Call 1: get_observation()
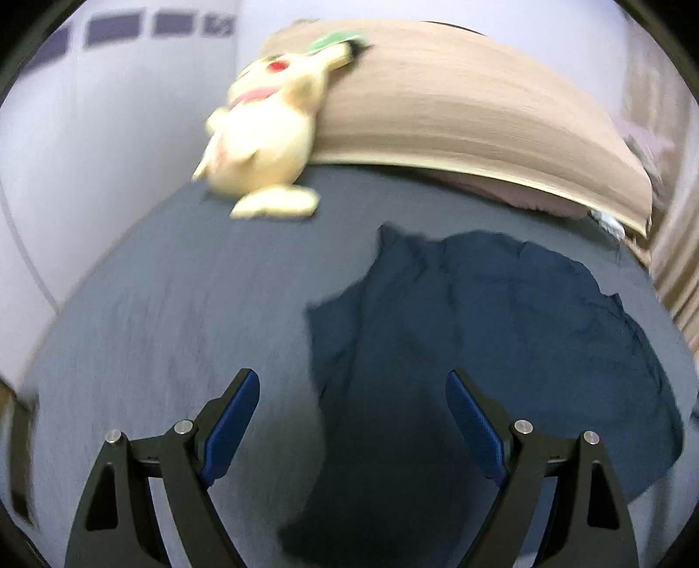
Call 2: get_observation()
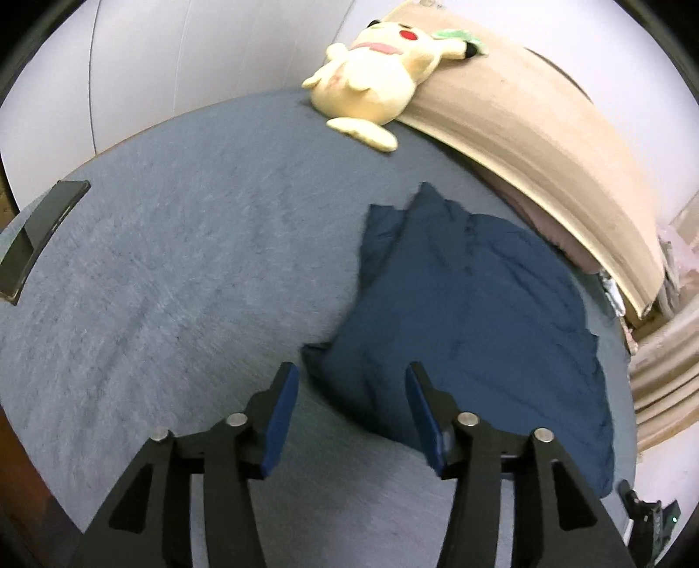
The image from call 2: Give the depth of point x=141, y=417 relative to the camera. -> 99 mm
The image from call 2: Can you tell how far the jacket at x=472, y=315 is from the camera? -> 202 mm
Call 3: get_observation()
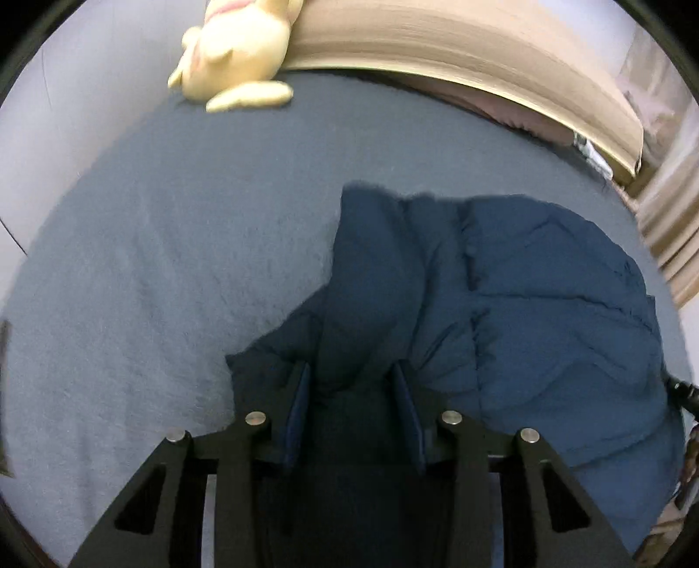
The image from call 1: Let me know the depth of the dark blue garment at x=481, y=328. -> 215 mm
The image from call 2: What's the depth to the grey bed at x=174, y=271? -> 147 mm
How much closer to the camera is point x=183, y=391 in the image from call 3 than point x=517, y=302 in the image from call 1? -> 127 mm
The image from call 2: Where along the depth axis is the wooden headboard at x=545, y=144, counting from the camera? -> 346 mm
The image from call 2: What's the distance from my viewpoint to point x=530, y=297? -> 244 mm
